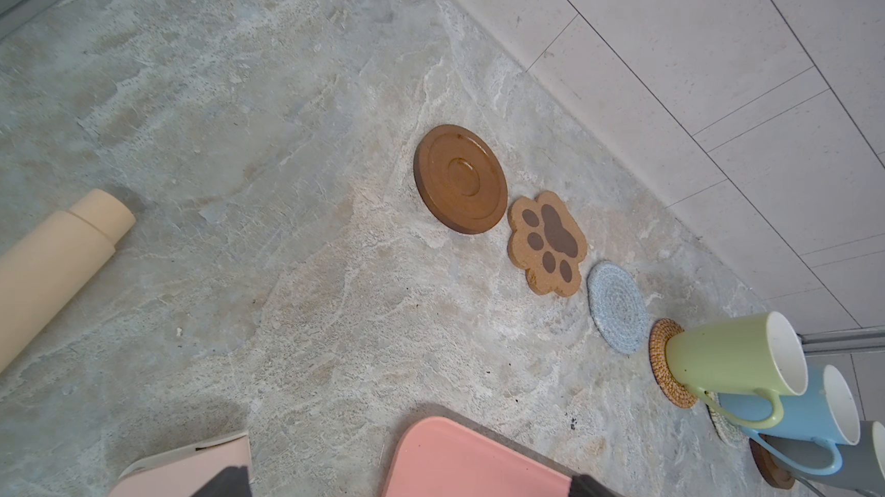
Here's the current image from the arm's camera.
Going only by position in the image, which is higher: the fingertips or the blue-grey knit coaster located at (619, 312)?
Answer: the blue-grey knit coaster located at (619, 312)
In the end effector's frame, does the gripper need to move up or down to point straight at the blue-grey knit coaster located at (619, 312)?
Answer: down
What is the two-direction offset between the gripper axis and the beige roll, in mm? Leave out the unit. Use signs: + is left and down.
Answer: [176, -22]
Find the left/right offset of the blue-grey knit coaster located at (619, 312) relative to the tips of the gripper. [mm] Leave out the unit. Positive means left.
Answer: -253
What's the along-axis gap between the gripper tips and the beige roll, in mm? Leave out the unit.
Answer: 109
